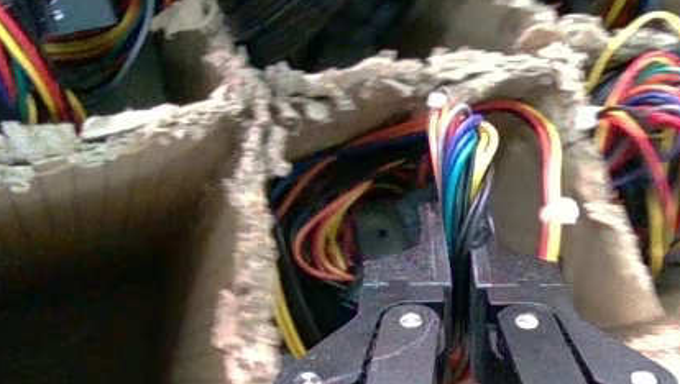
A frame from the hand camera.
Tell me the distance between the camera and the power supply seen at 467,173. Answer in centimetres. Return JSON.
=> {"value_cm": 14.9}
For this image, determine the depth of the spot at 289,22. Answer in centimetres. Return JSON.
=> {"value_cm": 17.0}
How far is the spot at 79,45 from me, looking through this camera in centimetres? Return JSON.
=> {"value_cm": 18.2}
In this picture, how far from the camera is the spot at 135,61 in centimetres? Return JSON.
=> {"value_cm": 20.6}
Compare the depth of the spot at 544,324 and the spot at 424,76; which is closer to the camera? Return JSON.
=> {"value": "spot at 544,324"}
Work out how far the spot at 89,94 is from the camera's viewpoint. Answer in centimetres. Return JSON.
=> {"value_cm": 19.4}
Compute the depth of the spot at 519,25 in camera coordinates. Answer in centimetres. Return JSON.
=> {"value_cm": 21.8}
